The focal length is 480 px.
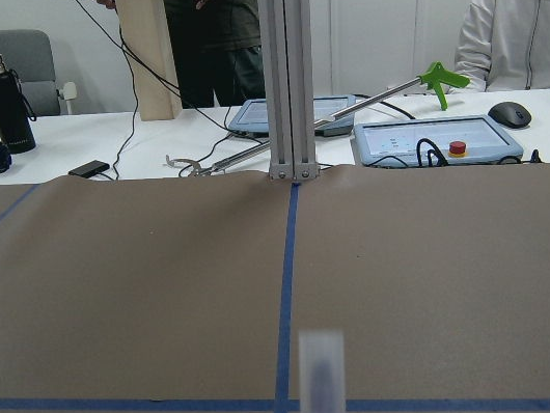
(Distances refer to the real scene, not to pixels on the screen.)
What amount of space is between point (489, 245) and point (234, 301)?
0.277 meters

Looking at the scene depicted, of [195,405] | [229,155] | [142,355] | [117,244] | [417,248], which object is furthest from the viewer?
[229,155]

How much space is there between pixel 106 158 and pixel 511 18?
1.274 meters

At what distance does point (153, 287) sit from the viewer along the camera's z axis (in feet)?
1.609

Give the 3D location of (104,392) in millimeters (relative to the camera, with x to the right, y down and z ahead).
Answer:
(-134, 146, 378)

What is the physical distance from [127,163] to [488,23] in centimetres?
122.7

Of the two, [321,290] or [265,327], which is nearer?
[265,327]

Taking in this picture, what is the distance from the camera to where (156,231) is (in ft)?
1.928

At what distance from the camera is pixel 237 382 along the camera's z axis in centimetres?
37.7

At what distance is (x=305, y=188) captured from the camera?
0.659m

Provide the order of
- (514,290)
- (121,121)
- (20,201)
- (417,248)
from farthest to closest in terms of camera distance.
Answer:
1. (121,121)
2. (20,201)
3. (417,248)
4. (514,290)

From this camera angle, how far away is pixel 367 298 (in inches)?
17.74

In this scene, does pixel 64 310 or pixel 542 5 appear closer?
pixel 64 310

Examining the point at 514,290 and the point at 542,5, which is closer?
the point at 514,290

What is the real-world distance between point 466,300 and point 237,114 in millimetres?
901

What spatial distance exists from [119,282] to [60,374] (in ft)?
0.394

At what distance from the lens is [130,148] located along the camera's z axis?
1.145 meters

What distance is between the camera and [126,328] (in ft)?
1.447

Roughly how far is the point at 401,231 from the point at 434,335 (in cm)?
16.3

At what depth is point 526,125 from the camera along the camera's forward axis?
1.069m

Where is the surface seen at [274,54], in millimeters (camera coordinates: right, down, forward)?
(-1, -192, 602)

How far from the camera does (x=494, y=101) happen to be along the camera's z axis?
4.078ft

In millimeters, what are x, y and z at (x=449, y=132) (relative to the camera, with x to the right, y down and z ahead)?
(371, -157, 1008)
